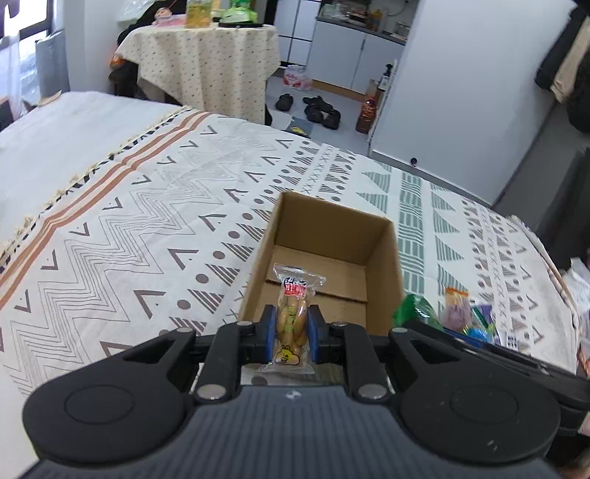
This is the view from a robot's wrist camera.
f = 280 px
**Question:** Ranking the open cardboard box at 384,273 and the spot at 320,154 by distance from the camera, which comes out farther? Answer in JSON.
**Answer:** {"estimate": "spot at 320,154"}

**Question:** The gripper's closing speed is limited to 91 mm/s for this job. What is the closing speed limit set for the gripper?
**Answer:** 91 mm/s

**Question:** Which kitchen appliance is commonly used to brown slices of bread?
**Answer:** A toaster

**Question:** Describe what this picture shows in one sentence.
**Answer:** A black gripper with blue pads holds a clear snack packet in front of an open cardboard box on a patterned cloth, with a few colourful packets to the right and a kitchen area in the background.

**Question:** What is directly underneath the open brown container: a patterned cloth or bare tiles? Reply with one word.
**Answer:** Cloth

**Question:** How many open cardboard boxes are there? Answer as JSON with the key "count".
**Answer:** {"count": 1}

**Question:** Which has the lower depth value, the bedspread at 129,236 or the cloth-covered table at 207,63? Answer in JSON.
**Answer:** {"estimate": "bedspread"}

